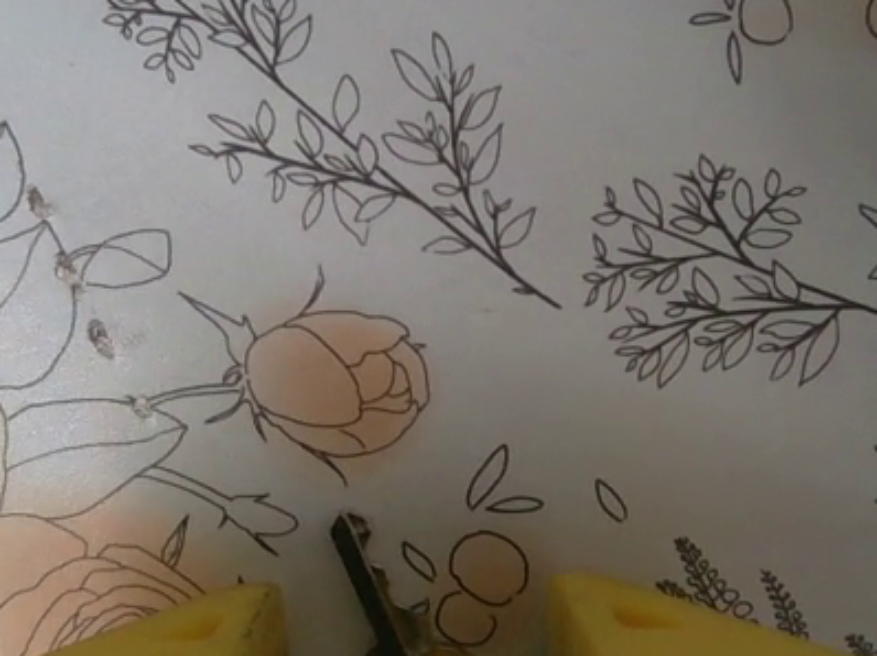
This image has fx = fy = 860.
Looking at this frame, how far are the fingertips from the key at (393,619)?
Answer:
3 millimetres
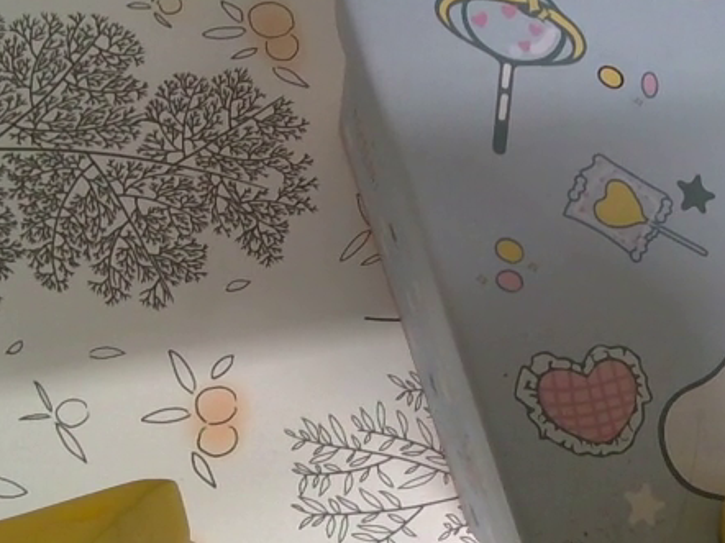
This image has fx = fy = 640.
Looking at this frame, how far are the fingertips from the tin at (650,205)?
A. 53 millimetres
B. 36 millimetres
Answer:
A
